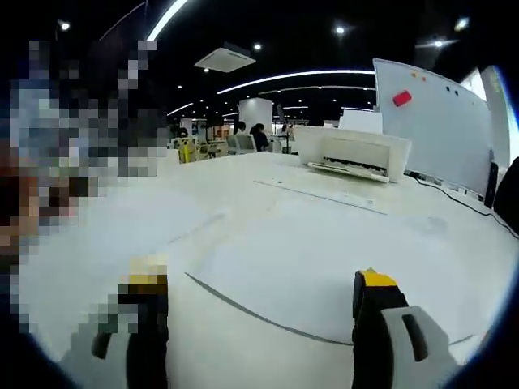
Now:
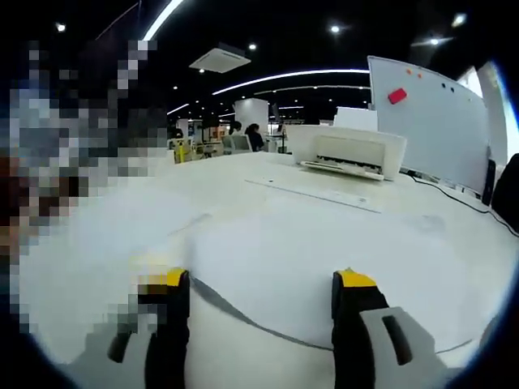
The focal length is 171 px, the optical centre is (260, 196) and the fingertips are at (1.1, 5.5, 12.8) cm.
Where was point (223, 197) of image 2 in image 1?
[232, 198]
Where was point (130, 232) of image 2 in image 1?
[138, 234]
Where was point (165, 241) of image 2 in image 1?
[174, 243]
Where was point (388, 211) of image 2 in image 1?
[393, 212]
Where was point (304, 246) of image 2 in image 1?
[317, 248]
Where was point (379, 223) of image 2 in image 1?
[385, 224]
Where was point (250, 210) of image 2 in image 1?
[261, 211]
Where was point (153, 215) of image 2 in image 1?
[161, 216]
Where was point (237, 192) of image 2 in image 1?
[245, 193]
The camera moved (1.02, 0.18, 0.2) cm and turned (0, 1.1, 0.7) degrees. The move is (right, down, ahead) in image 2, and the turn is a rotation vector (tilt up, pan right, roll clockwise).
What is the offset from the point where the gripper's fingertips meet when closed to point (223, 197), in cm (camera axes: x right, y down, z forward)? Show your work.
Same point in image 1: (232, 198)
Lens distortion: small
Corrected for the turn = (232, 198) rotated by (0, -1.1, -0.7) degrees = (229, 198)
Parallax in x = 229 - 223 = 6 px, too small to triangulate
Depth ~ 28.5 cm
Right of the camera = (x - centre x) * depth / focal length = (223 - 260) * 28.5 / 171 = -6.2 cm
Down from the camera = (y - centre y) * depth / focal length = (197 - 196) * 28.5 / 171 = 0.2 cm
Offset = (right, down, depth) - fingertips = (-6.2, 0.2, 28.5) - (1.1, 5.5, 12.8) = (-7.3, -5.3, 15.7) cm
Is that point where the fingertips would close? no
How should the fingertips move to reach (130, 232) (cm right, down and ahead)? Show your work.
Same point in image 1: (138, 234)
Lens distortion: too large to triangulate
Depth ~ 16.5 cm
Right of the camera ~ -16.1 cm
Down from the camera ~ 4.6 cm
Offset = (right, down, depth) - fingertips = (-16.1, 4.6, 16.5) - (1.1, 5.5, 12.8) = (-17.2, -0.9, 3.7) cm
Is that point where the fingertips would close? no
